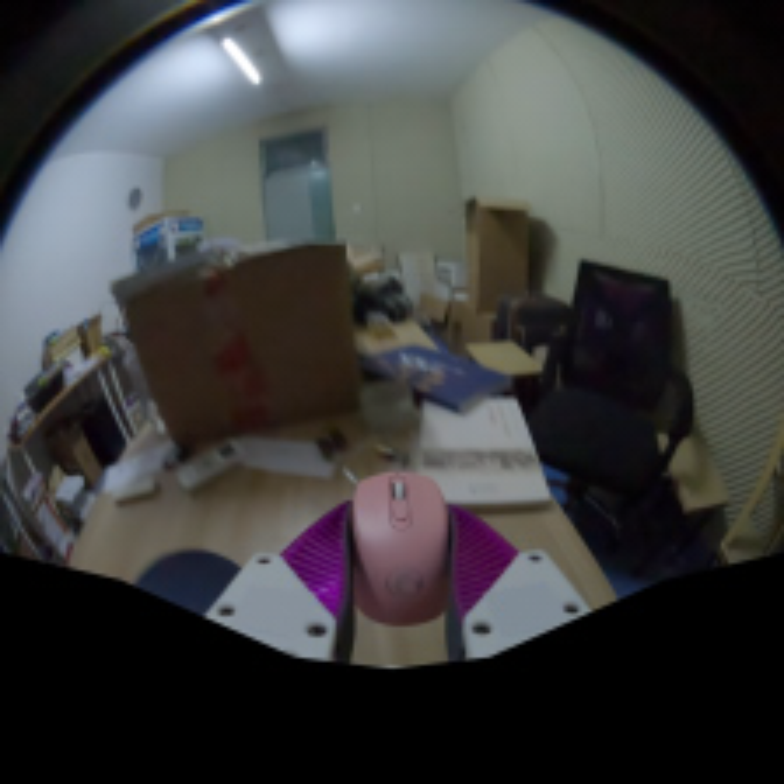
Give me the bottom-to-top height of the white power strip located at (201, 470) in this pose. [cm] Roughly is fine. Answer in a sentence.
Its top is 2 centimetres up.

